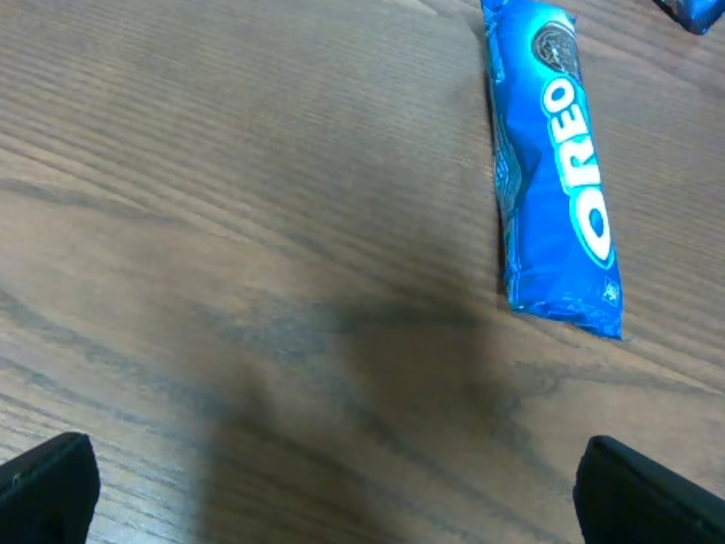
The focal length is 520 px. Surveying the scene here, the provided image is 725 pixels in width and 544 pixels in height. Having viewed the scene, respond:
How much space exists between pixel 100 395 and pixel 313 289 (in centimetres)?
9.6

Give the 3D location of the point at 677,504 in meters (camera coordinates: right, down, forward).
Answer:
(0.042, 0.031, 0.070)

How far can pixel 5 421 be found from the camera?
0.190 m

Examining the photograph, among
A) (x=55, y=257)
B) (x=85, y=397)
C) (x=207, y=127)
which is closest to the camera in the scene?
(x=85, y=397)

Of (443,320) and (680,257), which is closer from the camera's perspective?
(443,320)

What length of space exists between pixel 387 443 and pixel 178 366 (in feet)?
0.294

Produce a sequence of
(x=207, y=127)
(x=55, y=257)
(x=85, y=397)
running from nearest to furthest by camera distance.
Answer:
(x=85, y=397) → (x=55, y=257) → (x=207, y=127)

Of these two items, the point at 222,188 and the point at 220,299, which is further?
the point at 222,188

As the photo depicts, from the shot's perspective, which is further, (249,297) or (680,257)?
(680,257)

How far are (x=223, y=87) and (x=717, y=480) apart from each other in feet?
0.946

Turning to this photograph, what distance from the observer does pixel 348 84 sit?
280mm

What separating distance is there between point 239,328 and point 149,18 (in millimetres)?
187

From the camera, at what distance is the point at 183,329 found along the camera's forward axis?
0.214m

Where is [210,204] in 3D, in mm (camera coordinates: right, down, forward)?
(-71, -31, 239)

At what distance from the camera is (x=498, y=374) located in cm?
22.5

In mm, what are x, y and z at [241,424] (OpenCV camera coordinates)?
(-48, 60, 202)

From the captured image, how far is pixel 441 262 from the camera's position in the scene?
9.58 inches

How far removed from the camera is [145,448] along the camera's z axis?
19.3 cm

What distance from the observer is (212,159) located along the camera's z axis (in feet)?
0.819

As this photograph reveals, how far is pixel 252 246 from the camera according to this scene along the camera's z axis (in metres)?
0.234

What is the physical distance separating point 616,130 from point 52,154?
29.1cm

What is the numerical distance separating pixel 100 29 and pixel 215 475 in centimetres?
24.0

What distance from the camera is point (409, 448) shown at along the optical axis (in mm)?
207
